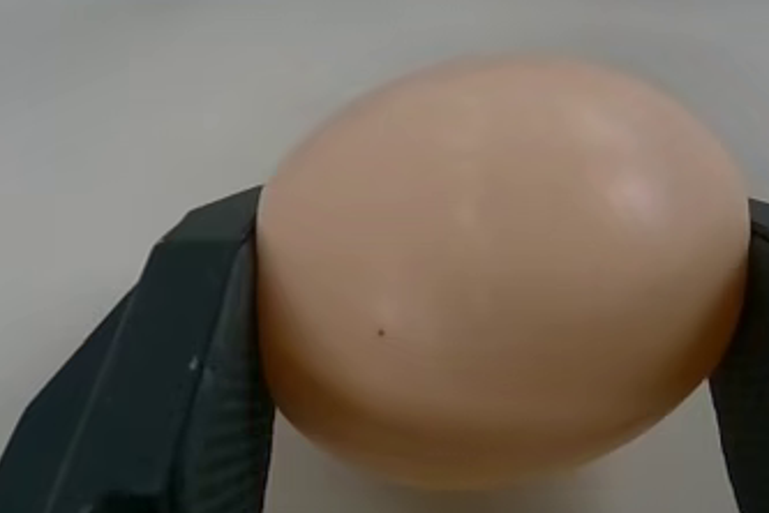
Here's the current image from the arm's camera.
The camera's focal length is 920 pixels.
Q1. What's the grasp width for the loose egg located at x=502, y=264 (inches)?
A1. 1.7 in wide.

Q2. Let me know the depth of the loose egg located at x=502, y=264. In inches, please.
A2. Looks like 2.9 in.

